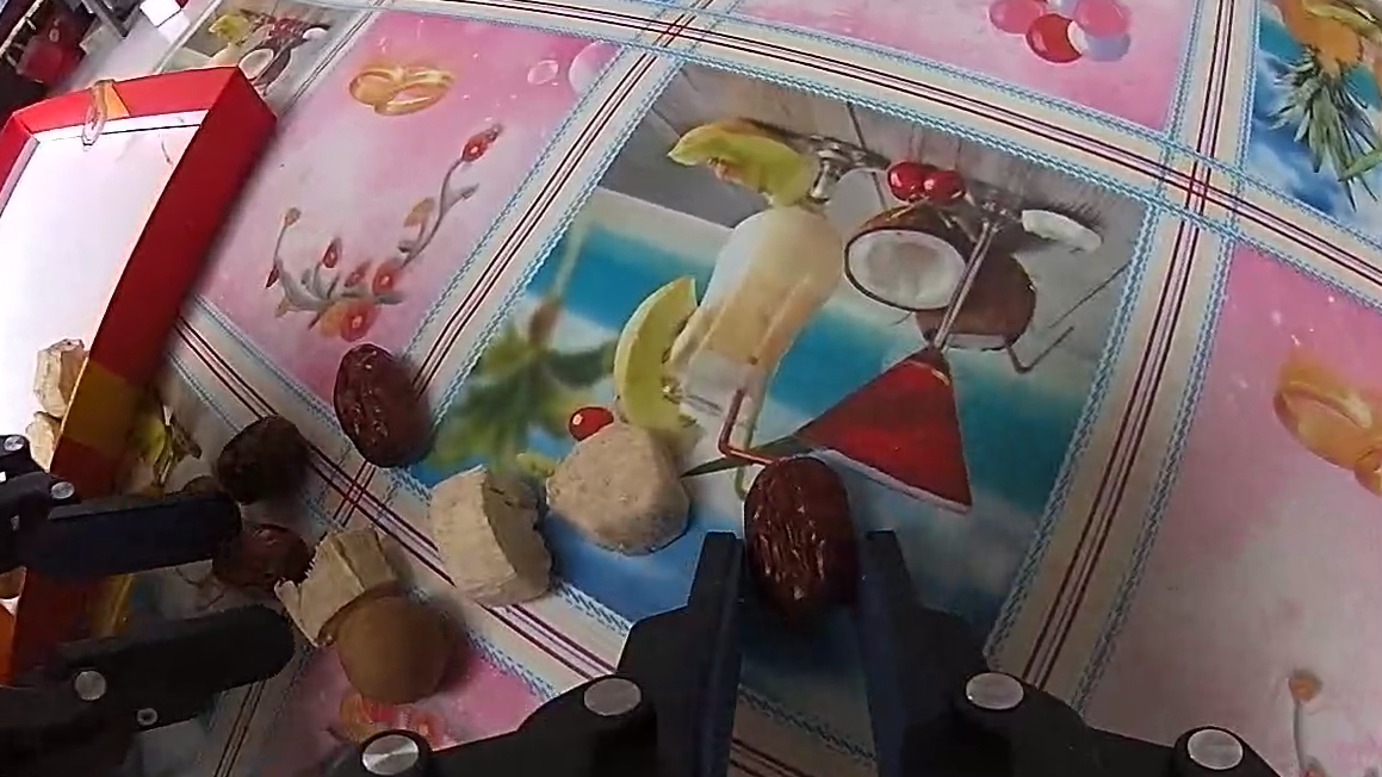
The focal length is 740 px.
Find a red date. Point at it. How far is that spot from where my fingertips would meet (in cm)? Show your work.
Where the fingertips would meet: at (801, 569), depth ~ 12.9 cm
Red date: at (800, 544), depth ~ 11.8 cm
Ahead = object depth - fingertip depth = 11.8 - 12.9 = -1.1 cm
Right of the fingertips ~ 0.0 cm
Down from the fingertips ~ -0.8 cm
Total distance = sqrt(ahead**2 + right**2 + down**2) = sqrt((-1.1)**2 + 0.0**2 + (-0.8)**2) = 1.4 cm
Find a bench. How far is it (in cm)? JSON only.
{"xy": [1373, 323], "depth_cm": 13.3}
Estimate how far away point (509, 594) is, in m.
0.121
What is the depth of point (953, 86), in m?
0.172
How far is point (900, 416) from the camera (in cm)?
14.0
